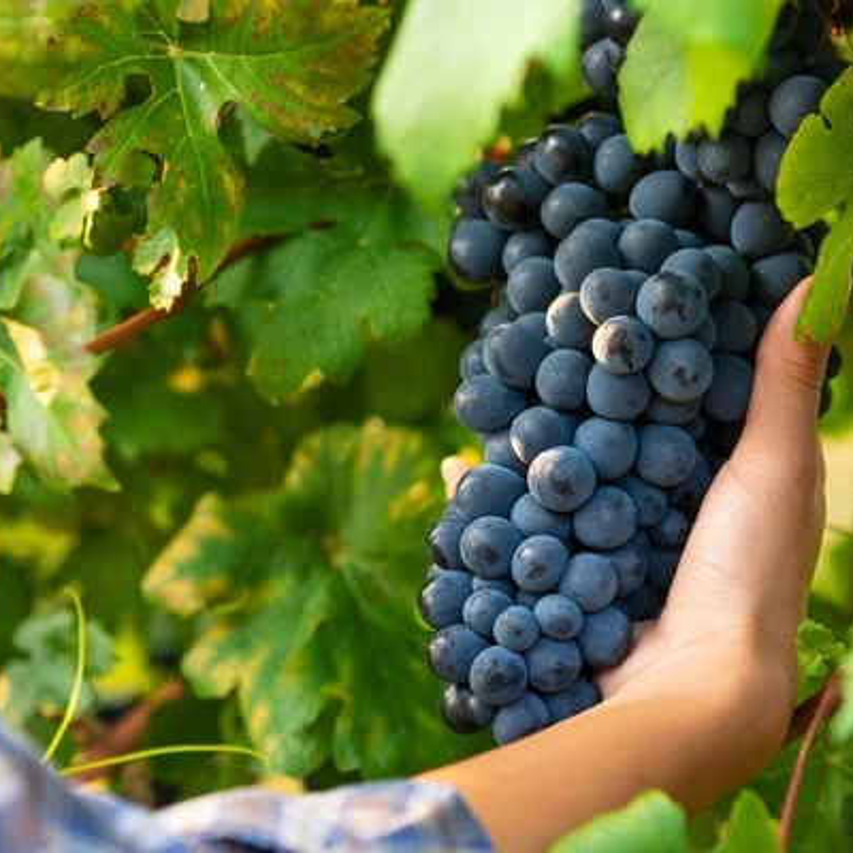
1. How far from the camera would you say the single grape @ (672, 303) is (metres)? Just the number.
0.567
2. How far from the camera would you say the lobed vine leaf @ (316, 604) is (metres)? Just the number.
0.772
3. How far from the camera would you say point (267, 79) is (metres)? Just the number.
0.620
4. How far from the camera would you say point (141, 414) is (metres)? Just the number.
0.865
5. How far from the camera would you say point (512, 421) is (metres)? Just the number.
0.597
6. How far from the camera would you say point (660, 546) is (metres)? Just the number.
0.589
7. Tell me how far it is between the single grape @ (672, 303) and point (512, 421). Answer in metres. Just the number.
0.058
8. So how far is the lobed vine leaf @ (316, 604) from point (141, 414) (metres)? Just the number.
0.135
